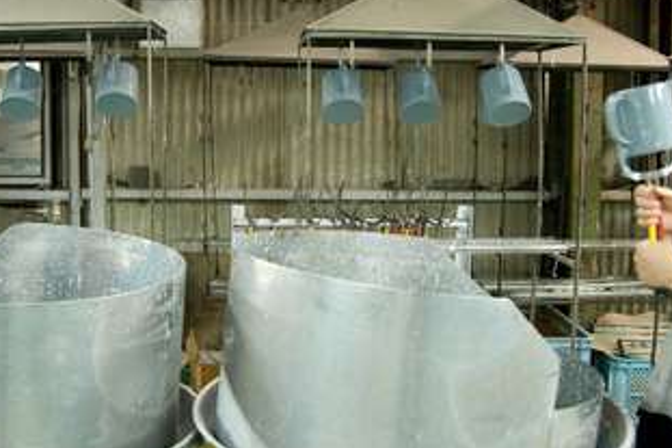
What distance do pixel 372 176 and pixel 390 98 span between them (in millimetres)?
509

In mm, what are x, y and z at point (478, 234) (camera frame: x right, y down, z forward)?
(918, 63, 4974)

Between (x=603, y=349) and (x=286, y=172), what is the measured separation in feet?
6.83

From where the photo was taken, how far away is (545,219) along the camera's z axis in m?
5.06

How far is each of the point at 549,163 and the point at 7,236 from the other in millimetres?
4068

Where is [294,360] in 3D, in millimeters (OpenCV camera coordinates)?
(-68, 219, 1227)

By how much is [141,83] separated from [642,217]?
3.69 m

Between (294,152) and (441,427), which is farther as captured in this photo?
(294,152)

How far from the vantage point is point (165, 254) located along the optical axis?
5.22ft

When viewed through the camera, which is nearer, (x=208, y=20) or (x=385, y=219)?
(x=385, y=219)

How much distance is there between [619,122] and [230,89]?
330 cm

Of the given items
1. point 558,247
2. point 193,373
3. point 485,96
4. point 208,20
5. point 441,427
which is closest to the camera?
point 441,427

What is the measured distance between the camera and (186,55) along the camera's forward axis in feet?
13.4

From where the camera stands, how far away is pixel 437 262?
1.62 metres

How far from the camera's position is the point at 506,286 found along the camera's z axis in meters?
3.80

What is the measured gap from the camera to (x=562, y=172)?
16.0 ft

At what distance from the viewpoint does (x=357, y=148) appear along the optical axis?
4762mm

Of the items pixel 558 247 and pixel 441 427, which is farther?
pixel 558 247

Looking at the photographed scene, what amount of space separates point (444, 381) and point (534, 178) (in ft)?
13.1

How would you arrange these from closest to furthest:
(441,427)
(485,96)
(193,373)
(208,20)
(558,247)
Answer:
(441,427), (485,96), (558,247), (193,373), (208,20)

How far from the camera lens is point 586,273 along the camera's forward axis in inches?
188

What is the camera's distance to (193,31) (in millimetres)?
3920

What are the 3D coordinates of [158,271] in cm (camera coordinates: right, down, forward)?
(-38, 10, 160)
